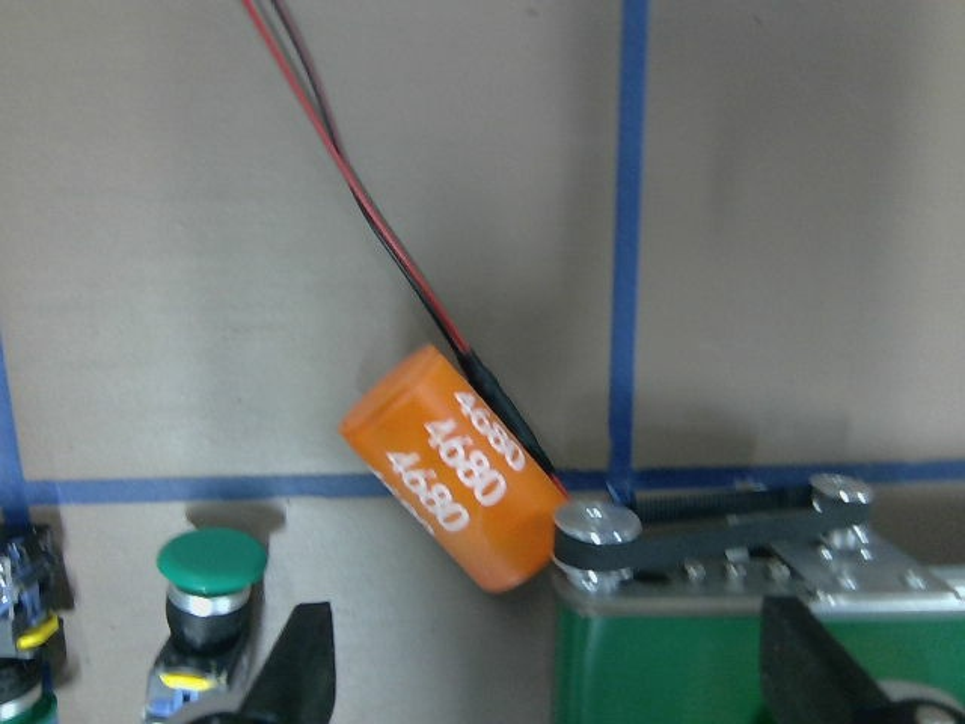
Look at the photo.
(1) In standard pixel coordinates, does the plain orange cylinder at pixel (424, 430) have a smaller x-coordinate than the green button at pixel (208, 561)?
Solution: no
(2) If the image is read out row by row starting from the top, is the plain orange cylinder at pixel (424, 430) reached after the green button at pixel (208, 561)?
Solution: no
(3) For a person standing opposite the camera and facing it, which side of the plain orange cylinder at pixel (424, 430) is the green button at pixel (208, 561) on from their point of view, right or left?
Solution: right
